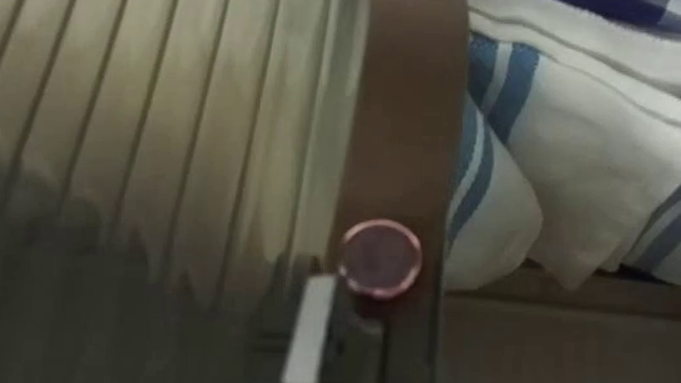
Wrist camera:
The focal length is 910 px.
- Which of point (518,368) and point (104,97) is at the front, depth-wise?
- point (104,97)
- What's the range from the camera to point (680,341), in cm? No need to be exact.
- 46 centimetres
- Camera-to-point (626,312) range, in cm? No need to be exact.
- 46 centimetres
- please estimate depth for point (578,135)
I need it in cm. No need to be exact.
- 32 centimetres
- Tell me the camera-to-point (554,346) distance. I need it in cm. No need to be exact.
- 46 centimetres
